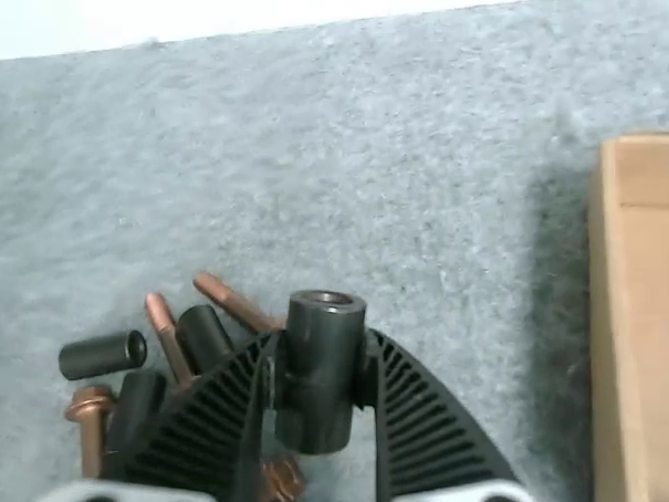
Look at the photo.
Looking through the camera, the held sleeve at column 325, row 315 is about 0.117 m away.
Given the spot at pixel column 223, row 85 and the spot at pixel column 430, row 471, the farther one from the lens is the spot at pixel column 223, row 85.
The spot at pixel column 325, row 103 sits 0.331 m from the camera.
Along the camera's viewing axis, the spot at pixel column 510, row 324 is 0.210 m out.
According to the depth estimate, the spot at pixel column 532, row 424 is 0.185 m from the camera.
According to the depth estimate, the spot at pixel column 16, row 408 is 0.235 m from the camera.
